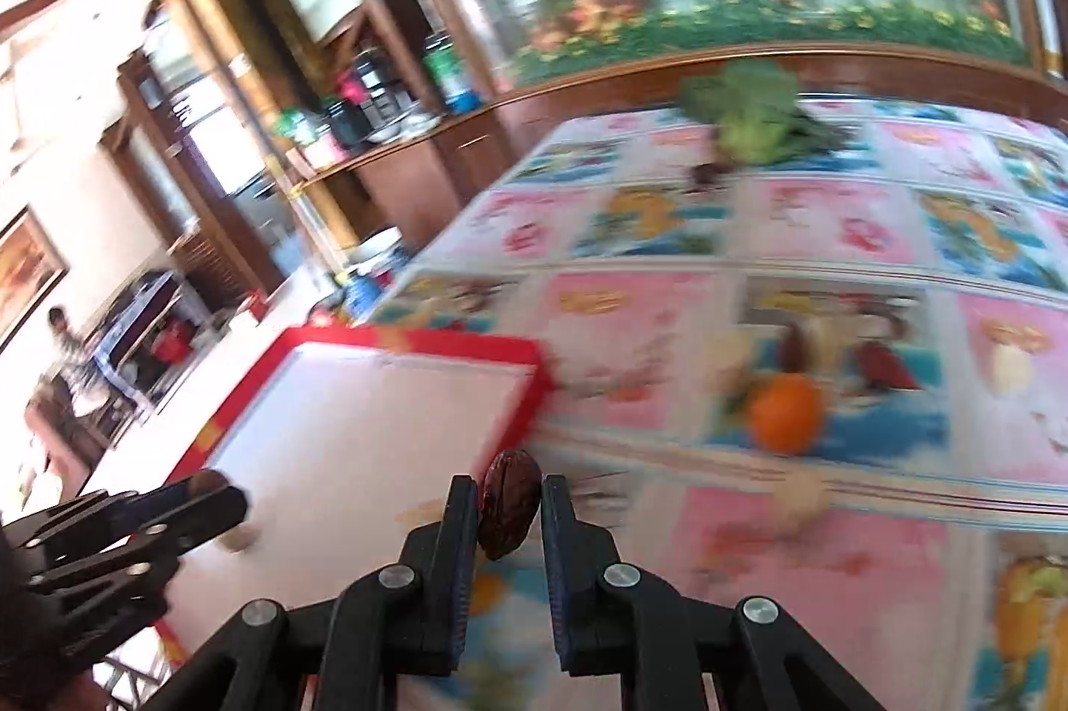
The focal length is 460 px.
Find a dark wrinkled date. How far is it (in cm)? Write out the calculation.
Pixel: (511, 492)
Edge pixels: (500, 558), (518, 449)
Apparent span = √((518 - 500)² + (558 - 449)²) = 110 px
Actual span ≈ 3.0 cm
Distance from the camera = focal length × actual span / apparent span = 460 × 3.0 / 110 = 12.5 cm
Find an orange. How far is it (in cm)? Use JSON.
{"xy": [786, 408], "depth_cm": 14.7}
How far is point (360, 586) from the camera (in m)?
0.071
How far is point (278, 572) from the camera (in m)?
0.208
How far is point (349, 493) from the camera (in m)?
0.233
